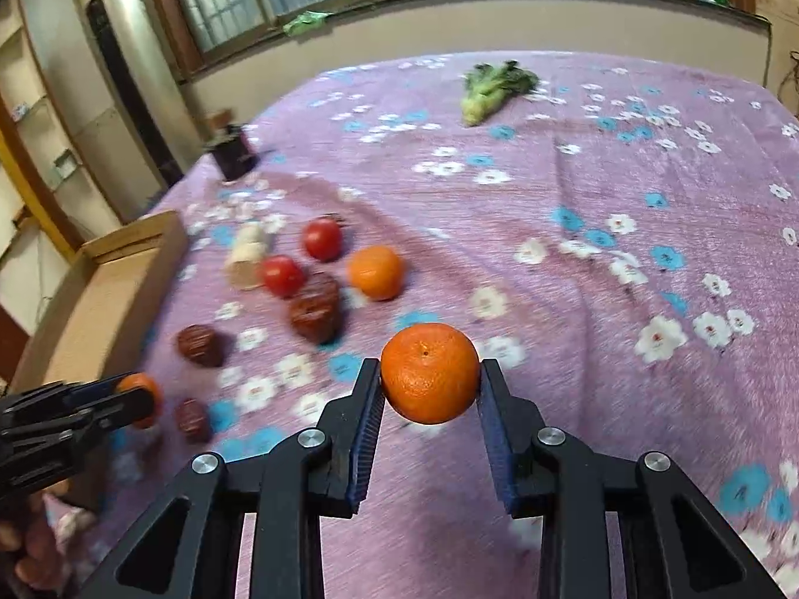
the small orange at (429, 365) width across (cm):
3.1
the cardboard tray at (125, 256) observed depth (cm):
33.6
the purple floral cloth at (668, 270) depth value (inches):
7.3
